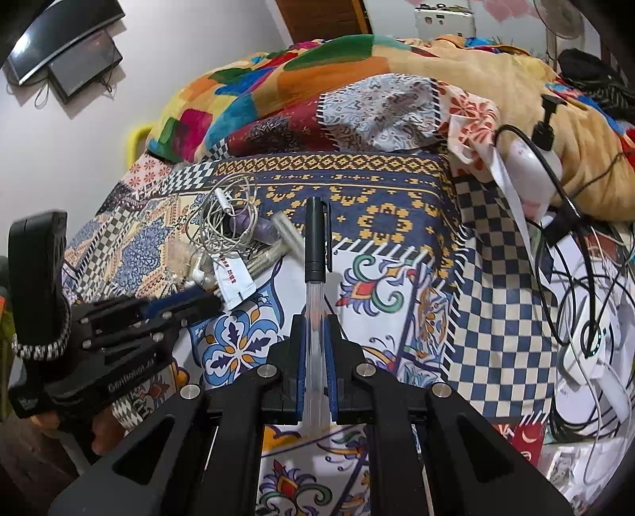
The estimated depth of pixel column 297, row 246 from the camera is 186 mm.
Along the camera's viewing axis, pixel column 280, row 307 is 170 mm out.
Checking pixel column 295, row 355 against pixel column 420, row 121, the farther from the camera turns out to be pixel column 420, row 121.
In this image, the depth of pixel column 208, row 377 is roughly 157 mm.
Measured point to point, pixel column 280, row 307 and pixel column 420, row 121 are 260 mm apart.
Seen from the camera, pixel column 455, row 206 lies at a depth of 207 mm.
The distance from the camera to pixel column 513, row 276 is 172 mm.
